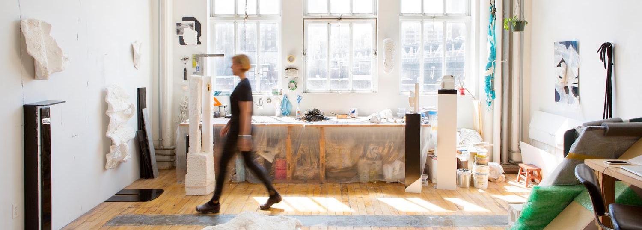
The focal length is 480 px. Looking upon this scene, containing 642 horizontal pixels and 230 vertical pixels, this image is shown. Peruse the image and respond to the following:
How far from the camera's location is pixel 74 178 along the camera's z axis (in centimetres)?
452

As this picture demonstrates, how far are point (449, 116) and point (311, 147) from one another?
5.75 ft

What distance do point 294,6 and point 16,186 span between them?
4195mm

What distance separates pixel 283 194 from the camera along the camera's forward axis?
5.50 metres

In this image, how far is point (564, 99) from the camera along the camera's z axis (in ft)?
18.4

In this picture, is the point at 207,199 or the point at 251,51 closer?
the point at 207,199

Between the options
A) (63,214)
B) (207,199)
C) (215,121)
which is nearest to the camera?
(63,214)

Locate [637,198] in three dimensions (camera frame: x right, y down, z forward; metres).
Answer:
(2.09, 0.55, 3.16)

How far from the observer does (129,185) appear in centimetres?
582

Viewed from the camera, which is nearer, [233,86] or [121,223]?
[121,223]

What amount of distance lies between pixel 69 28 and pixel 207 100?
1.50m

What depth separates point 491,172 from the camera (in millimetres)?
6035

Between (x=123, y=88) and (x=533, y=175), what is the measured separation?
505 cm

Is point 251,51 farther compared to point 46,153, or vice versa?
point 251,51

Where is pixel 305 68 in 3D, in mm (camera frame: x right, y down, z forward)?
(-225, -670, 6891)

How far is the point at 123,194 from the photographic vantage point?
5395 millimetres

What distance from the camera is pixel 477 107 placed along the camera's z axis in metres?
6.62

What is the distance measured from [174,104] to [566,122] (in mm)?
5105

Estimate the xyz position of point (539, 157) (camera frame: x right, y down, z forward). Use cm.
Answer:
(267, 52, 586)

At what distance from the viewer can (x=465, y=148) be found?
6223 millimetres

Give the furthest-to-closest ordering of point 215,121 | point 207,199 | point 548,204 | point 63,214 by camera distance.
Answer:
point 215,121
point 207,199
point 63,214
point 548,204

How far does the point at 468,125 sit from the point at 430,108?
2.98ft

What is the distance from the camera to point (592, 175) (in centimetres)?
266
